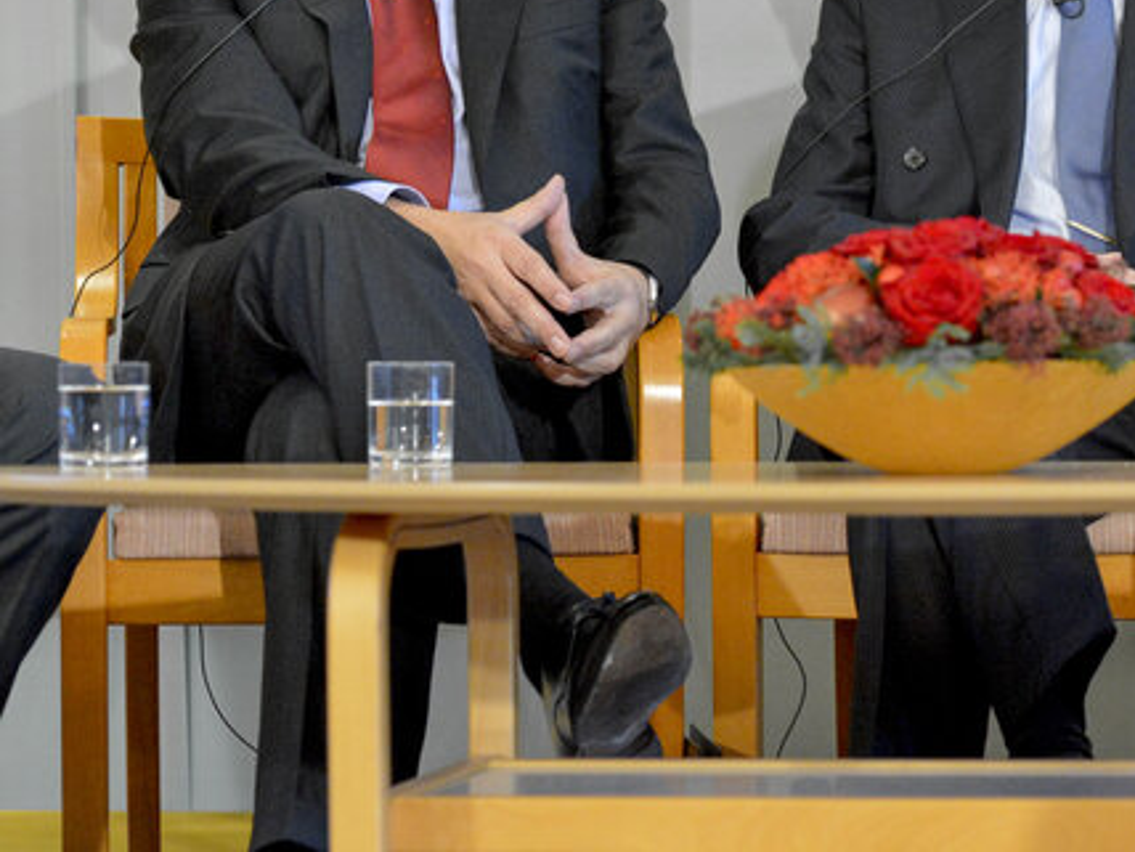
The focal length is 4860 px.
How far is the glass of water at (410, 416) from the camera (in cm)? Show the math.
Edges: (410, 360), (411, 472)
Actual size: about 9.0 cm
Size in pixels = sqrt((411 - 410)^2 + (472 - 360)^2) = 112 px
Depth = focal length * actual size / size in pixels = 4860 * 9.0 / 112 = 390.5 cm
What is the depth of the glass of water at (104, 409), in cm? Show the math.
Edges: (107, 364), (106, 468)
Actual size: about 8.4 cm
Size in pixels = sqrt((107 - 106)^2 + (468 - 364)^2) = 104 px
Depth = focal length * actual size / size in pixels = 4860 * 8.4 / 104 = 392.5 cm
